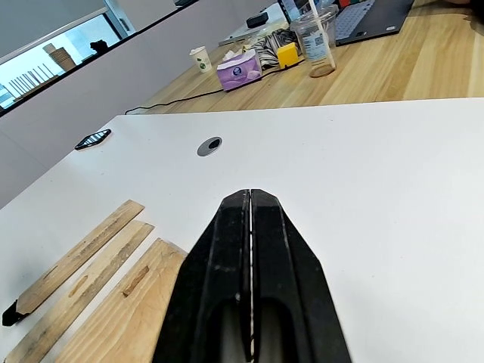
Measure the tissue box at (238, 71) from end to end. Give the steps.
Real size ≈ 12.3 cm
Endpoints: (220, 79), (259, 62)
Size in the image = √((259 − 220)² + (79 − 62)²) = 43 px
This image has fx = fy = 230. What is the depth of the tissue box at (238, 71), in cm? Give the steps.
Depth = focal length × real size ÷ size in the image = 230 × 12.3 ÷ 43 = 65.8 cm
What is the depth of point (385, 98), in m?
0.391
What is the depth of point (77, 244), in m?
0.427
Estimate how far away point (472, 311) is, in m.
0.161
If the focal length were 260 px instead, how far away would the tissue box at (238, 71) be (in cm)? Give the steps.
Depth = focal length × real size ÷ size in the image = 260 × 12.3 ÷ 43 = 74.4 cm
